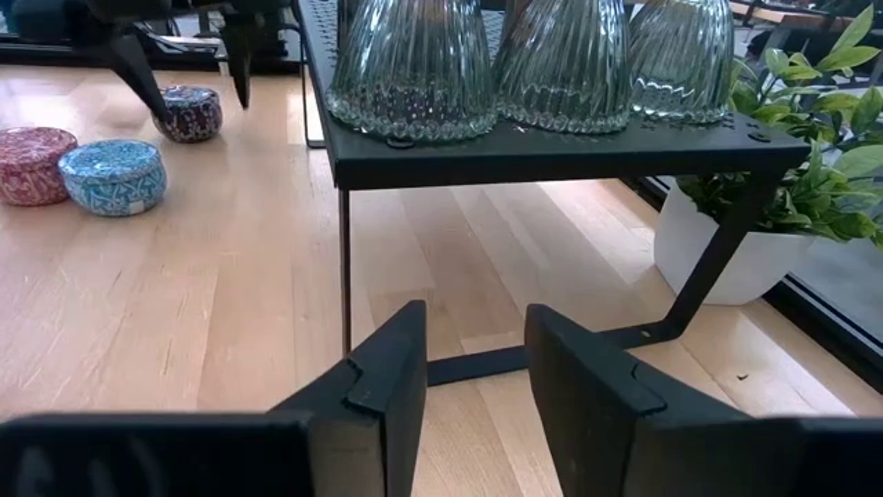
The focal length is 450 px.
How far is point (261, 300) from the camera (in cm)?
27.7
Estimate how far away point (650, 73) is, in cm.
20.2
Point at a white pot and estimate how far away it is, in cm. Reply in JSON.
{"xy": [767, 256], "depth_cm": 27.9}
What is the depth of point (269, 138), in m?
0.462
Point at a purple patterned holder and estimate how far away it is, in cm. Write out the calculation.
Pixel: (191, 126)
Edges: (187, 86), (187, 142)
Span in pixels = 142 - 86 = 56 px
Physical span ≈ 5.3 cm
Distance = focal length · physical span / span in pixels = 450 · 5.3 / 56 = 42.6 cm
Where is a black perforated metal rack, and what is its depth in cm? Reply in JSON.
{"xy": [519, 153], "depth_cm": 16.2}
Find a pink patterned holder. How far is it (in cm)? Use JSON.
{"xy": [35, 147], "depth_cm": 31.9}
